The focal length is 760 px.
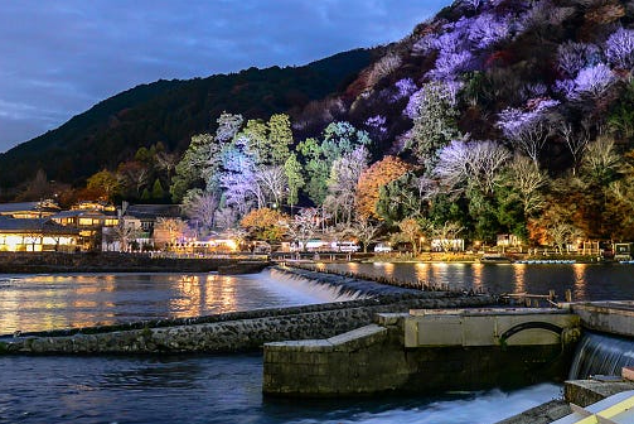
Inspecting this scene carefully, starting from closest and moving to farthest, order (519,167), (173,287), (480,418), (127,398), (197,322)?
(480,418), (127,398), (197,322), (173,287), (519,167)

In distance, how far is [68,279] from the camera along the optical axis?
72.9 meters

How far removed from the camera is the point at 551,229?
70.9 m

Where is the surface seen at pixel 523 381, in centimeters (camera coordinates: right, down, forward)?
(479, 388, 1768)

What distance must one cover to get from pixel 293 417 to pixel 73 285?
1954 inches

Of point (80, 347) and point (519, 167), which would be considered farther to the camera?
point (519, 167)

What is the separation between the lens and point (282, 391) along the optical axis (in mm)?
17024

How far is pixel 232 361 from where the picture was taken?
22.9 m

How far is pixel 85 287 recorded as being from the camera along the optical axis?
6014 cm

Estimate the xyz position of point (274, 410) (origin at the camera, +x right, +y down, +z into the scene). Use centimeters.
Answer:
(-85, 407, 1633)

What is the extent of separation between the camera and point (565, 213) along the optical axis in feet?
231

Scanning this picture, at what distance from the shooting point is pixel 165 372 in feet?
69.6

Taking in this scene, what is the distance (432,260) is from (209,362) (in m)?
53.9

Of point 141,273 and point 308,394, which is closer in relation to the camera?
point 308,394

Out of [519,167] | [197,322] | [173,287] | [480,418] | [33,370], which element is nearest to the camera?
[480,418]

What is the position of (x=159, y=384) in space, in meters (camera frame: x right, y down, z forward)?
(-3.86, 4.21, 19.68)

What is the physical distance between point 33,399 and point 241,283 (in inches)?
1629

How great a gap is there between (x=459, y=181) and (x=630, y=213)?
17683 mm

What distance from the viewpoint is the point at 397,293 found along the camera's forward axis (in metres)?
28.7

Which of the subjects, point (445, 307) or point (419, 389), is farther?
point (445, 307)

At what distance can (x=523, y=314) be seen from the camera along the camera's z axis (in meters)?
17.9

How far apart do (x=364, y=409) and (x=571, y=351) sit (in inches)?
211

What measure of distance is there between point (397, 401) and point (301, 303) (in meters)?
22.7
